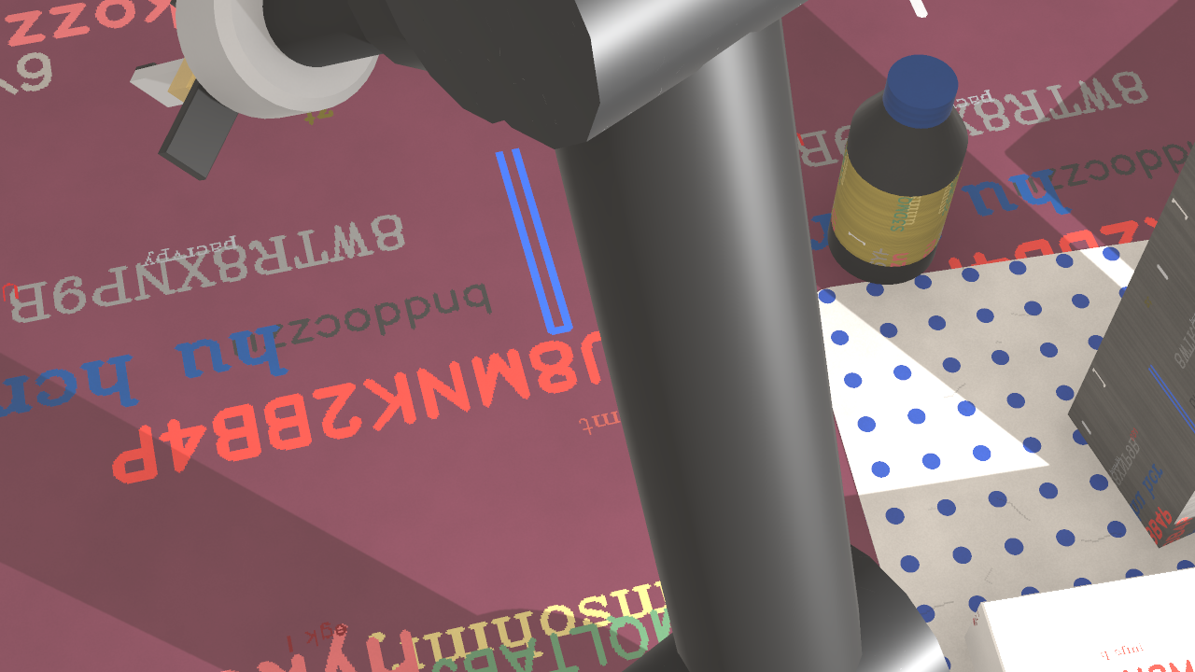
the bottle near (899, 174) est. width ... 5.0 centimeters.
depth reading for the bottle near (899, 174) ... 80.4 centimeters.
